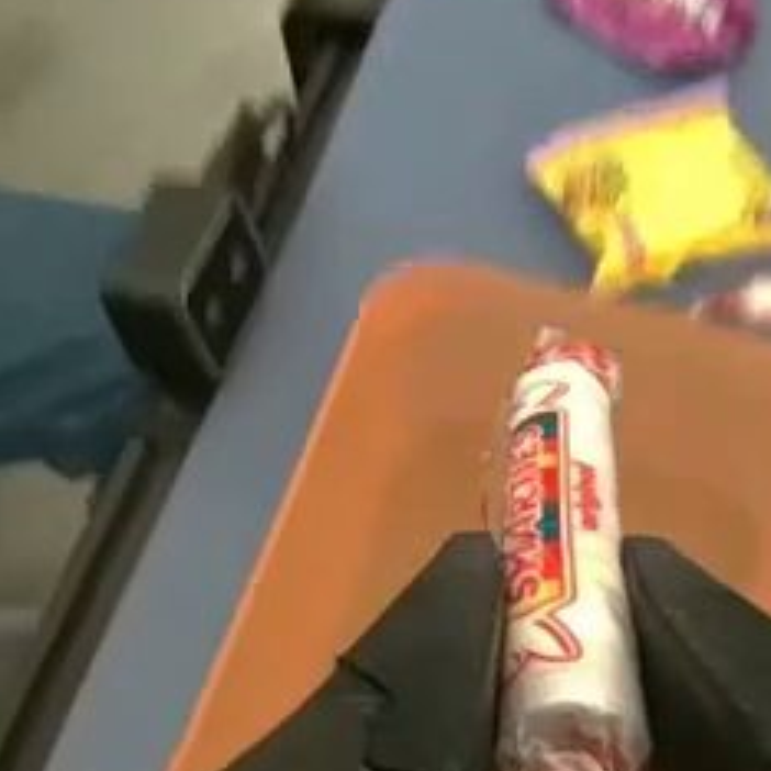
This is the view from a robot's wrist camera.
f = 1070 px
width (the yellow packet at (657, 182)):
0.069 metres
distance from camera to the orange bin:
0.278 metres
